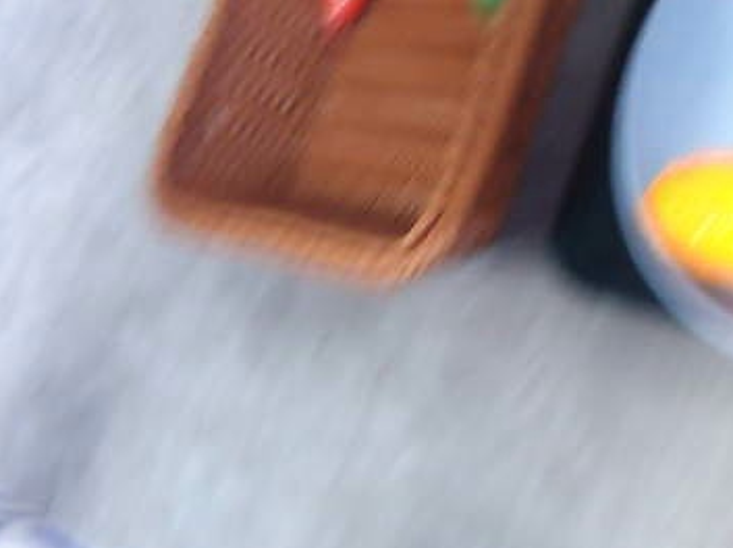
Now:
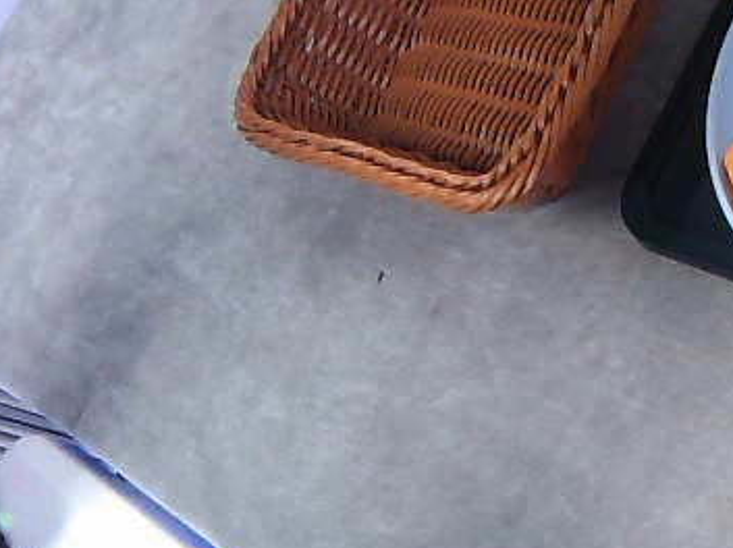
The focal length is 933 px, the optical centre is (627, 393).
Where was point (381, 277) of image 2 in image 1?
[323, 342]
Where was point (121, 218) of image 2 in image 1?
[68, 303]
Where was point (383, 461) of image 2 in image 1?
[345, 535]
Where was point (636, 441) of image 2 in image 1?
[593, 494]
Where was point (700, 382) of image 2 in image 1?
[651, 428]
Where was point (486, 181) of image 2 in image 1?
[406, 247]
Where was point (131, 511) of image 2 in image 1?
out of view
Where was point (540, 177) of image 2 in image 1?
[463, 233]
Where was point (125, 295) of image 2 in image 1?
[79, 382]
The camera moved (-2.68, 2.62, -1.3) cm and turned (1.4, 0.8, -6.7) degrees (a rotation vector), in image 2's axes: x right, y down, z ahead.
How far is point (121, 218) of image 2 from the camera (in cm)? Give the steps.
Same point in image 1: (68, 303)
Lens distortion: small
Without the rotation = (68, 303) rotated by (-1.4, -0.8, 6.7) degrees = (65, 260)
Parallax in x = 65 - 121 = -56 px
Pixels from centre = 65 - 627 = -562 px
Depth = (focal length · move right - pixels from centre · move ahead) / parallax = (933 · (-2.68) - (-562) · (-1.3)) / (-56) = (-2500.44 - 730.6) / (-56) = -3231.04 / (-56) = 57.7 cm
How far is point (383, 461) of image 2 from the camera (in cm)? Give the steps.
Same point in image 1: (345, 535)
Lens distortion: small
Without the rotation = (345, 535) rotated by (-1.4, -0.8, 6.7) degrees = (314, 524)
Parallax in x = 314 - 383 = -69 px
Pixels from centre = 314 - 627 = -313 px
Depth = (focal length · move right - pixels from centre · move ahead) / parallax = (933 · (-2.68) - (-313) · (-1.3)) / (-69) = (-2500.44 - 406.9) / (-69) = -2907.34 / (-69) = 42.1 cm
